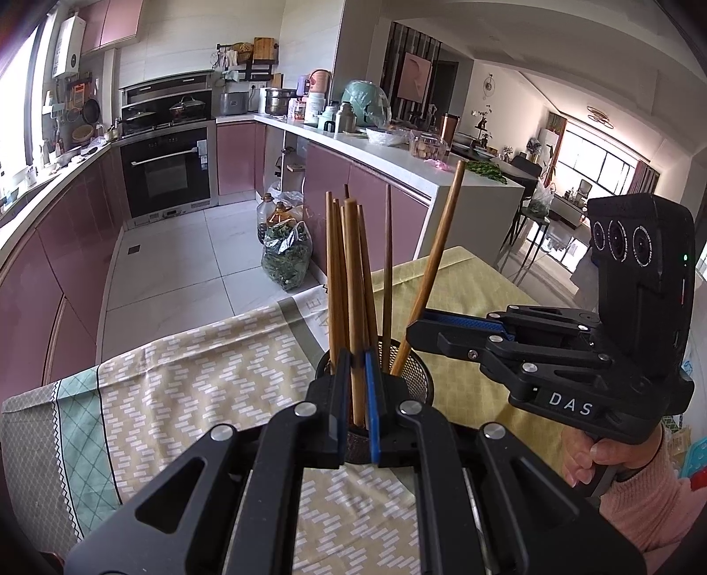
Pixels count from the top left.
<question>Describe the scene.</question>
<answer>A dark mesh holder full of wooden chopsticks stands on a cloth-covered table, with black gripper fingers in front of it. A hand on the right holds another black gripper marked DAS. Behind the table is a kitchen with a built-in oven, a cluttered counter and bags on the tiled floor, with a bright room beyond.</answer>
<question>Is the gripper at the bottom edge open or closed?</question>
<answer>Nearly closed, with a narrow gap</answer>
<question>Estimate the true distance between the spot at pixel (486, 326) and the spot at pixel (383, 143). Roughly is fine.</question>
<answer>Estimated: 105 centimetres.</answer>
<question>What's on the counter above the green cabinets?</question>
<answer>The cabinets are pinkish-purple, not green, and the counter holds pots, containers and bowls.</answer>
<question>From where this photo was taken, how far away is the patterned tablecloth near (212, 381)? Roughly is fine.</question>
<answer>I'd say 26 centimetres.</answer>
